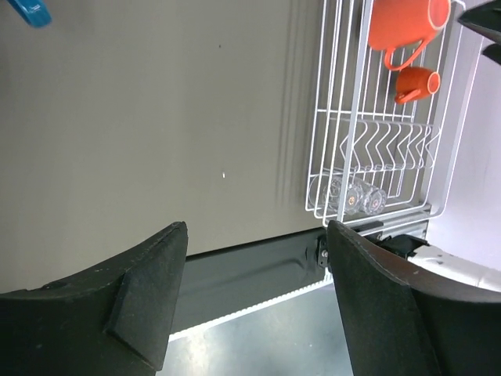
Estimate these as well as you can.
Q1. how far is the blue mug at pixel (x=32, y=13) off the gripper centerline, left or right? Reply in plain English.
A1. The left/right displacement of the blue mug at pixel (x=32, y=13) relative to the tool tip is 0.167 metres left.

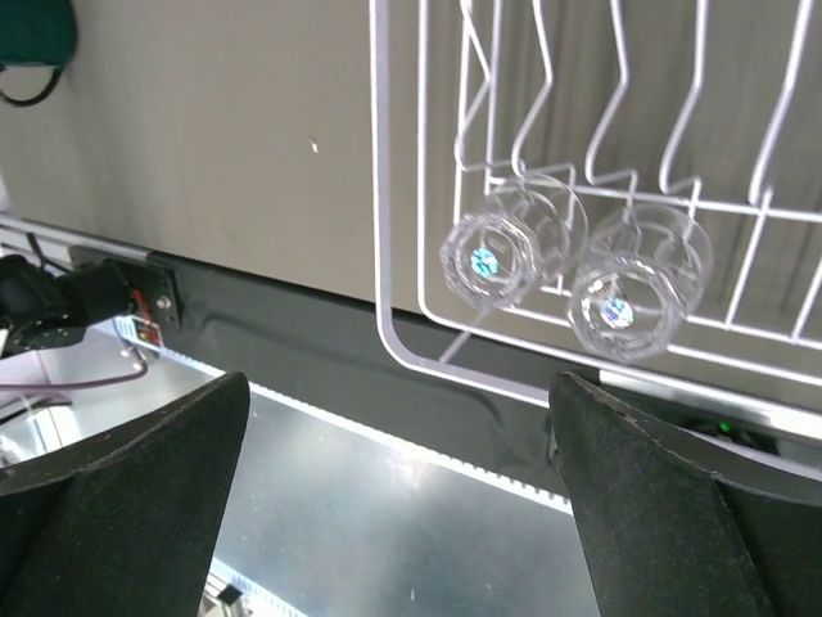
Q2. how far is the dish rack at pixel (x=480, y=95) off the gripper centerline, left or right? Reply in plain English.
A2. The left/right displacement of the dish rack at pixel (x=480, y=95) relative to the tool tip is 0.046 metres right.

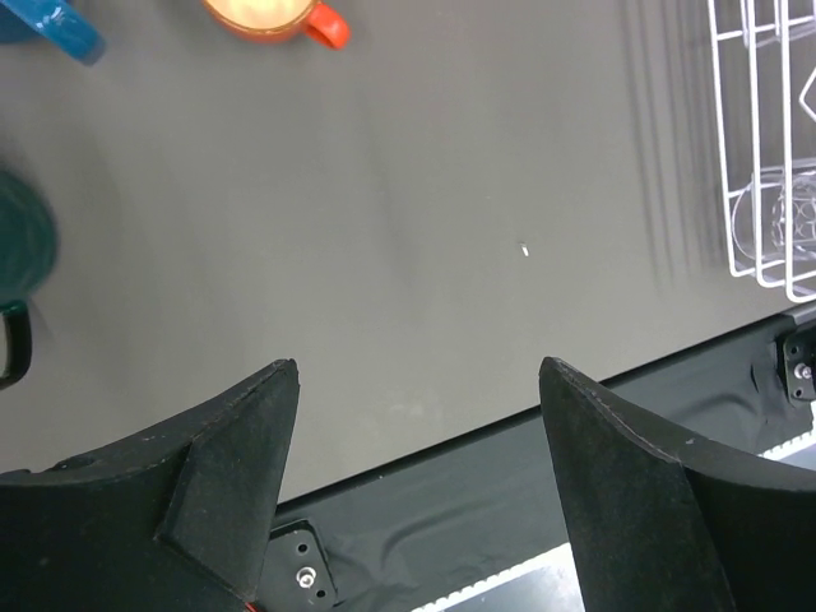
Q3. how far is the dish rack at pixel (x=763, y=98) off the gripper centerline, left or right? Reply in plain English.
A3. The left/right displacement of the dish rack at pixel (x=763, y=98) relative to the tool tip is 0.260 metres right.

